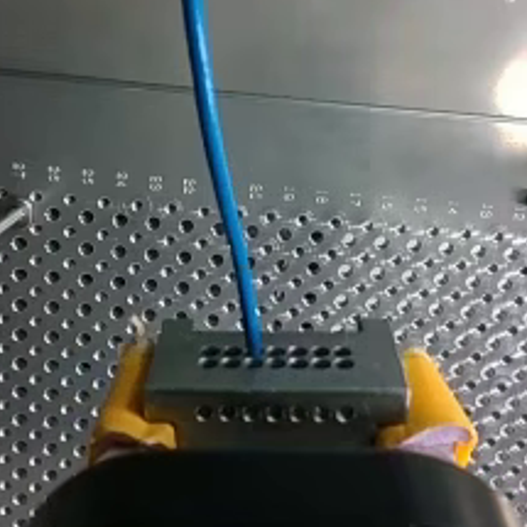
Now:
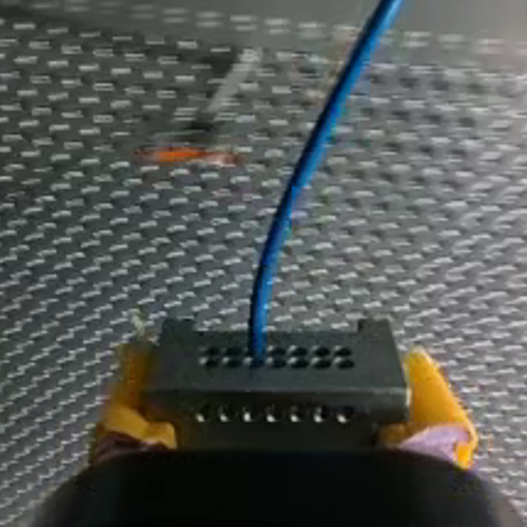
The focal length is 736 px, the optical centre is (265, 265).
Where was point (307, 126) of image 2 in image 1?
[93, 268]
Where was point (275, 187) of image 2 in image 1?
[65, 330]
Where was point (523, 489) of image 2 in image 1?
out of view
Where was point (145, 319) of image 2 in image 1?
out of view
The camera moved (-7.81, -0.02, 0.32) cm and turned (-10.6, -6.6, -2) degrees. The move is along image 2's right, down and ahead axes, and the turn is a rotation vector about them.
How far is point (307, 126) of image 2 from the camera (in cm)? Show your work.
Same point in image 1: (93, 268)
Lens distortion: small
Without the rotation = (93, 268) rotated by (10.6, 6.6, 2) degrees = (181, 127)
Parallax in x = 181 - 307 = -126 px
Pixels from centre = 181 - 265 = -84 px
Depth = (focal length * move right - pixels from centre * move ahead) / parallax = (736 * (-7.81) - (-84) * 0.32) / (-126) = (-5748.16 - (-26.88)) / (-126) = -5721.28 / (-126) = 45.4 cm
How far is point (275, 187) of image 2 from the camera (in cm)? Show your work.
Same point in image 1: (65, 330)
Lens distortion: small
Without the rotation = (65, 330) rotated by (10.6, 6.6, 2) degrees = (154, 188)
Parallax in x = 154 - 275 = -121 px
Pixels from centre = 154 - 265 = -111 px
Depth = (focal length * move right - pixels from centre * move ahead) / parallax = (736 * (-7.81) - (-111) * 0.32) / (-121) = (-5748.16 - (-35.52)) / (-121) = -5712.64 / (-121) = 47.2 cm
